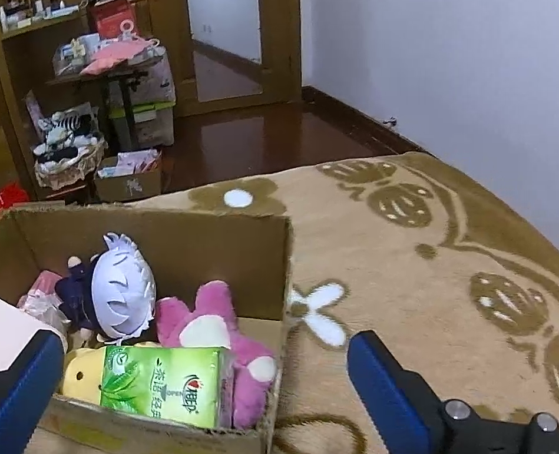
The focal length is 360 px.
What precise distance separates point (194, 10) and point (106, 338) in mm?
1886

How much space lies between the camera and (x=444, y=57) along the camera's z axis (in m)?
1.193

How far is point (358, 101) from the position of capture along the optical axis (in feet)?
5.851

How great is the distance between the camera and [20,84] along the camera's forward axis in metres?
1.037

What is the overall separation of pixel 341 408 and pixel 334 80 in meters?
1.942

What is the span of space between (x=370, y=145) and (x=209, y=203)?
145.1 cm

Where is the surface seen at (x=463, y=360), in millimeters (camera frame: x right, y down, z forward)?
(160, 108, 264)

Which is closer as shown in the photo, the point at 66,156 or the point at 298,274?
the point at 298,274

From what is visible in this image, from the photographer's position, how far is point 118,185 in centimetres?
116.8

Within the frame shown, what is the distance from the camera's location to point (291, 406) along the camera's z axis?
0.786ft

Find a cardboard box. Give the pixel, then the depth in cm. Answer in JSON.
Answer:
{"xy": [160, 442], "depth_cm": 14.8}

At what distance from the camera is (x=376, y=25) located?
4.792 feet

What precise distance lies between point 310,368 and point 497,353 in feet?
0.567

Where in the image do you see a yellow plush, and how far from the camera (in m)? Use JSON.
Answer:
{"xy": [83, 374], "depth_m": 0.205}

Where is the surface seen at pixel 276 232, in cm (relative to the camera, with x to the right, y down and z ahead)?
(-0.2, 0.3, 24.0)

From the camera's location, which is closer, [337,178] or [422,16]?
[337,178]

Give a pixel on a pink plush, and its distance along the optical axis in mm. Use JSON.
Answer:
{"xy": [207, 318], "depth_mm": 241}

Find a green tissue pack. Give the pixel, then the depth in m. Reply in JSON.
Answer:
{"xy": [163, 383], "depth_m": 0.168}

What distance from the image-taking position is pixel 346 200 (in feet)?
1.466

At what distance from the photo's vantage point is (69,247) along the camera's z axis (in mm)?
267

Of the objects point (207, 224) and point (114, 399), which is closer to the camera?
point (114, 399)
